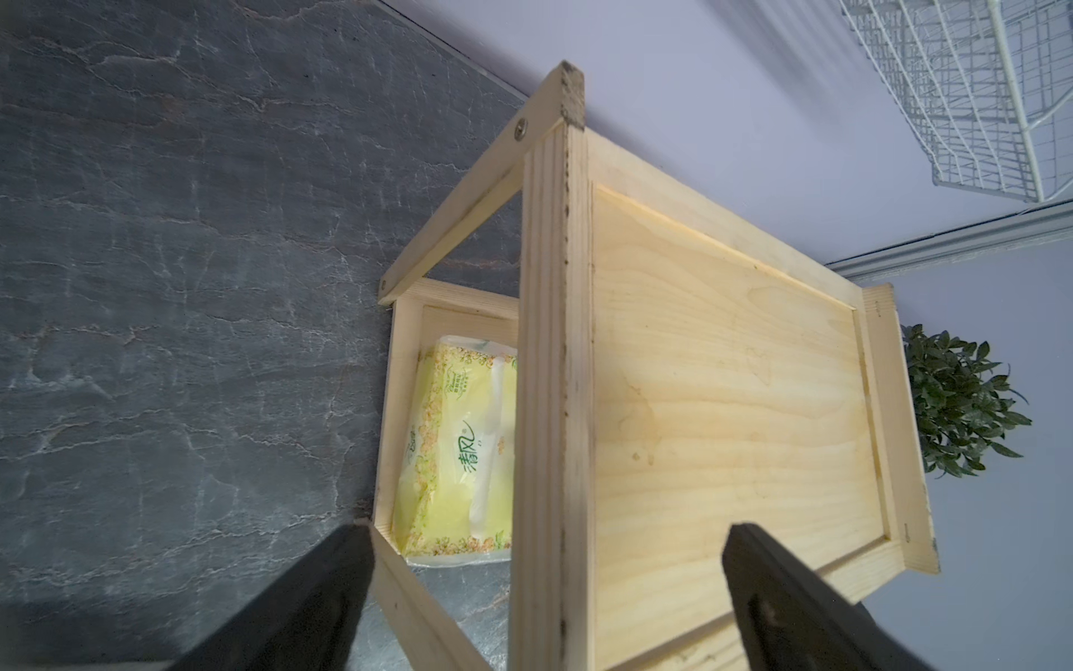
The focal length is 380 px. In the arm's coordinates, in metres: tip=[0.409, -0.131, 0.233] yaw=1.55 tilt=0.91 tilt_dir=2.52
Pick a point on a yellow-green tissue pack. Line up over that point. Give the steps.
Yellow-green tissue pack: at (452, 520)
Where the gripper would land: (362, 470)
Error right in the image ≈ 0.045 m
Error up in the image ≈ -0.027 m
Image right, in the arm's axes = (cos(yaw), sin(yaw)) = (cos(1.55), sin(1.55)) = (0.021, 1.000)
Image up, in the arm's axes = (-sin(yaw), cos(yaw)) = (-1.000, 0.021)
Move = error right * image right + error up * image up = 0.045 * (0.021, 1.000) + (-0.027) * (-1.000, 0.021) = (0.028, 0.044) m
Target = tip + move = (0.409, -0.131) + (0.028, 0.044) = (0.437, -0.087) m
Length of the move = sqrt(0.028^2 + 0.044^2) = 0.052 m
Lined up before the move (within 0.02 m)? 0.052 >= 0.02, so no
